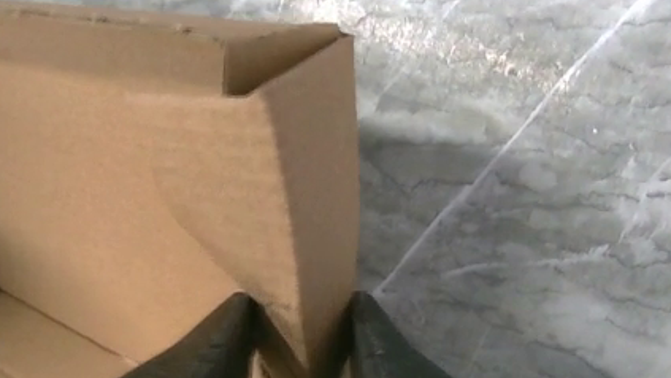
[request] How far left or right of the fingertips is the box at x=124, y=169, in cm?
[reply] left by 4.9
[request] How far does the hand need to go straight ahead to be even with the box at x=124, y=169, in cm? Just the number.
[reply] 4.0
